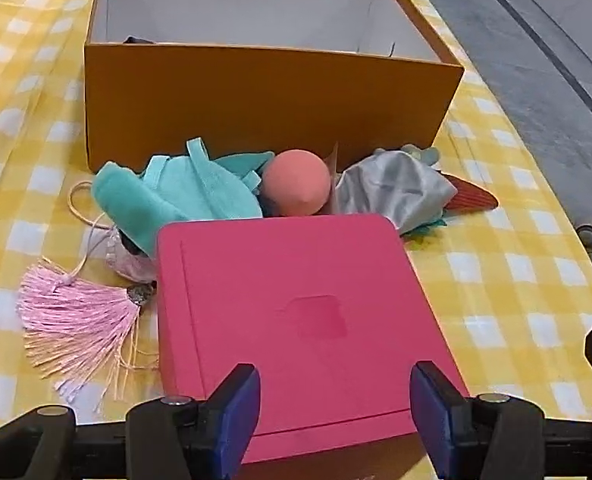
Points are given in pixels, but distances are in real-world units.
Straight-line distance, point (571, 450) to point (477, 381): 0.297 metres.
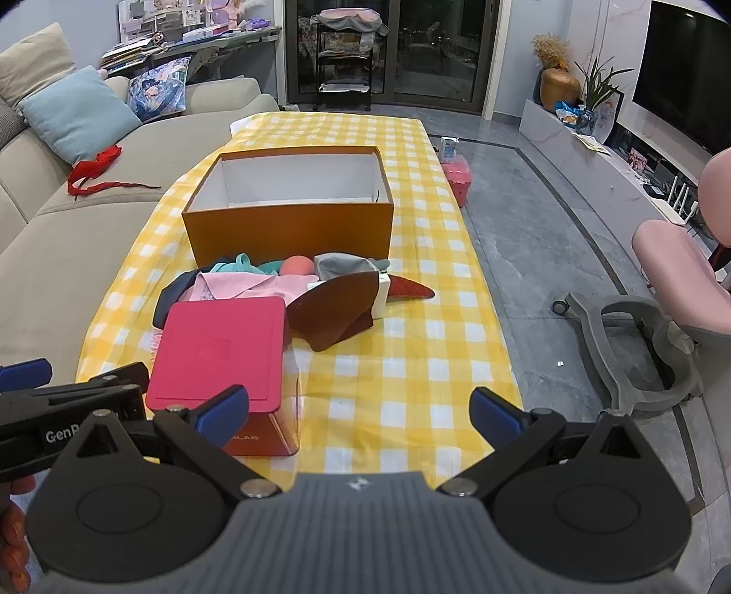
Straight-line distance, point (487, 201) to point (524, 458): 1.605 metres.
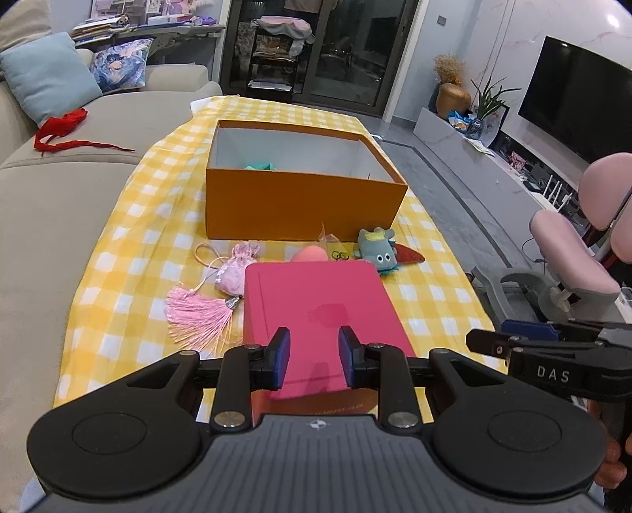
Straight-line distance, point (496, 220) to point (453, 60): 1.620 metres.
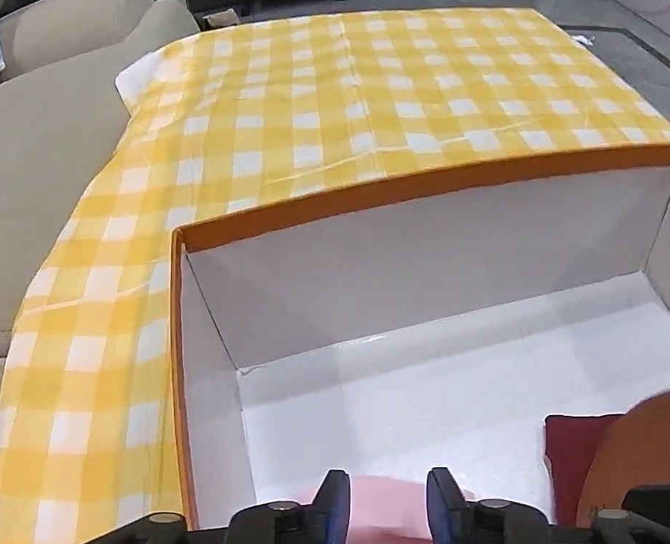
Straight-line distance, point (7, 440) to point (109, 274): 0.153 metres.
